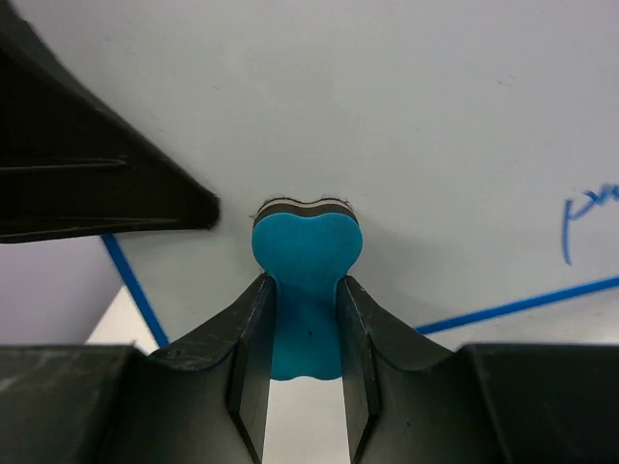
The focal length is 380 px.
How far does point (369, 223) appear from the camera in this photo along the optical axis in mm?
157

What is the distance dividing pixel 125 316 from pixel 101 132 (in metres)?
0.43

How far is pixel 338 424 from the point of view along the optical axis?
0.24 m

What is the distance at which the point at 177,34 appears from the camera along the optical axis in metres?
0.13

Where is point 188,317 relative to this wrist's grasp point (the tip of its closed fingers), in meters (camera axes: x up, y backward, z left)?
(-0.020, -0.018, 0.050)

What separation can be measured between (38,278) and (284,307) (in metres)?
0.54

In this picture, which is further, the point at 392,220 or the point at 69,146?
the point at 392,220

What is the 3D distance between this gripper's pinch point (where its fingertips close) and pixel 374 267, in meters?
0.04

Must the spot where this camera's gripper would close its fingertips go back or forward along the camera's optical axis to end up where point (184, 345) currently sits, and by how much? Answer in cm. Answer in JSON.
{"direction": "back", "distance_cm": 6.9}

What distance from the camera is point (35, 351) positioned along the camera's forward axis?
0.03 meters

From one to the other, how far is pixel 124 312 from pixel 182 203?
43.1 cm

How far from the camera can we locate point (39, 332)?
0.54 meters

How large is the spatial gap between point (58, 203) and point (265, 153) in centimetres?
7.5

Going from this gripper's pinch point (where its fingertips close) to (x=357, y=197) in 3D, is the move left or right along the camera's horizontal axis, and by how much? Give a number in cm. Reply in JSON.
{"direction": "right", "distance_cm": 2.3}

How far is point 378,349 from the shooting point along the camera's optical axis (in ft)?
0.25

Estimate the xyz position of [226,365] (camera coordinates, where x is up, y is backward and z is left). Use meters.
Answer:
(-0.024, -0.067, 0.014)

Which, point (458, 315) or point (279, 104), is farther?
point (458, 315)

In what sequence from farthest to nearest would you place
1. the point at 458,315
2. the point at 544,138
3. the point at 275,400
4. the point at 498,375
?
the point at 275,400, the point at 458,315, the point at 544,138, the point at 498,375

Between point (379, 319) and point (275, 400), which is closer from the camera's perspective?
point (379, 319)

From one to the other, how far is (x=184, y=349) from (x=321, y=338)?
0.249ft

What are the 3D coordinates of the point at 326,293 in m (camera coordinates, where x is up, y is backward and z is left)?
(-0.023, -0.139, -0.007)

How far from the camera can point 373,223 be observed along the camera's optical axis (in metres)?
0.16

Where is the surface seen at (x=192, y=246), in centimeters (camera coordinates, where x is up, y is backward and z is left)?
(-0.6, -15.5, 4.6)

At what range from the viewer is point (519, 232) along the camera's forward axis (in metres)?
0.17

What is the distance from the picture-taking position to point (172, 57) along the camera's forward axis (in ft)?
0.43

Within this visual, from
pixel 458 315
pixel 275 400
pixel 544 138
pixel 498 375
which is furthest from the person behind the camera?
pixel 275 400

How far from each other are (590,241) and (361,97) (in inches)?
4.94
